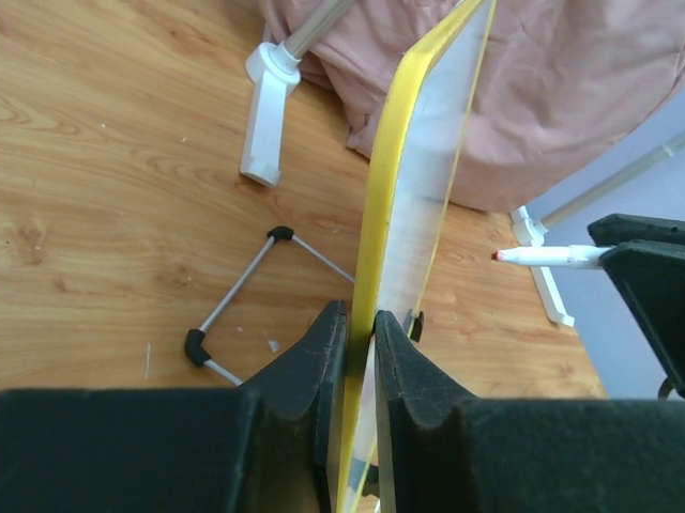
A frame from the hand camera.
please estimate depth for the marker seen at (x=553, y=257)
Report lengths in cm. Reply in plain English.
In this image, the depth of the marker seen at (x=553, y=257) is roughly 18.0 cm.
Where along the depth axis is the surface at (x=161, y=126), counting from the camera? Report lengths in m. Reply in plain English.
The range from the camera to the surface at (x=161, y=126) is 0.388 m.
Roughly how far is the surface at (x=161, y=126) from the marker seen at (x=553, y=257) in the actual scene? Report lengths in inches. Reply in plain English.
distance from the surface at (x=161, y=126) to the marker seen at (x=553, y=257) is roughly 13.0 in
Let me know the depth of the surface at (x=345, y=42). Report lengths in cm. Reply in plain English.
The surface at (x=345, y=42) has a depth from the camera of 49.8 cm.
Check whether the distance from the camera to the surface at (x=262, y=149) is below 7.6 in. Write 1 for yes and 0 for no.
0
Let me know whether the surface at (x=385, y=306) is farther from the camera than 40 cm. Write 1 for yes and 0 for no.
0
